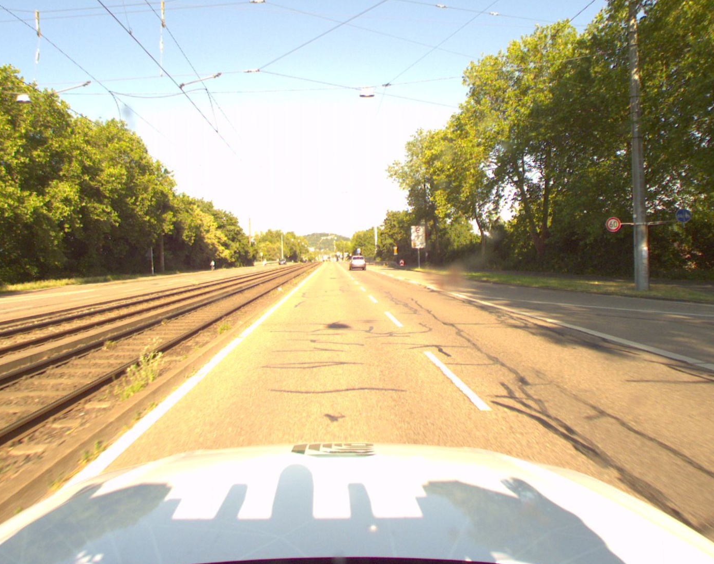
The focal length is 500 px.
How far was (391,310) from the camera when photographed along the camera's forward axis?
14.6 metres

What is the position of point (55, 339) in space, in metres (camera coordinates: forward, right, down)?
(10.49, -6.53, 1.21)

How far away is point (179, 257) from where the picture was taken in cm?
7450

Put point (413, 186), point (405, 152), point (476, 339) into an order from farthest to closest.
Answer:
point (405, 152)
point (413, 186)
point (476, 339)

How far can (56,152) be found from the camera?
39.0 m

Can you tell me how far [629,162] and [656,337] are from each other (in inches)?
753

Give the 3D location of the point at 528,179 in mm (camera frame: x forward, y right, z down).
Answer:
(35387, 11799, -7077)

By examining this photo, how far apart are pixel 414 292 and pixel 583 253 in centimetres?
1883

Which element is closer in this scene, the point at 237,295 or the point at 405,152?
the point at 237,295

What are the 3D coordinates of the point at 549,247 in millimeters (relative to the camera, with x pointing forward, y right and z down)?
(40294, 15010, -2772)

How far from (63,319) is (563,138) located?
27.8 m

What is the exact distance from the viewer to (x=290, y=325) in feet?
37.7

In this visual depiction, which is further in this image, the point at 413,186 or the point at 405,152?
the point at 405,152

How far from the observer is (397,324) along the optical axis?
11.5 m

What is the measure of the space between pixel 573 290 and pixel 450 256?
36.8 metres

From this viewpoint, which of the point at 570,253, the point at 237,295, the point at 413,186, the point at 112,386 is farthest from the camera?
the point at 413,186

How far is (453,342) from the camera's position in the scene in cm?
917

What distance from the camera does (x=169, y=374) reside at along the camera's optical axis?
6.05 metres

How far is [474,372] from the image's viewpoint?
671cm

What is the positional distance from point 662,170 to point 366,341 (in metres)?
20.8

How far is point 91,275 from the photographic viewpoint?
5270 cm

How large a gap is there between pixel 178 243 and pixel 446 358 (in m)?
72.3

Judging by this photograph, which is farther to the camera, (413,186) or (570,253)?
(413,186)
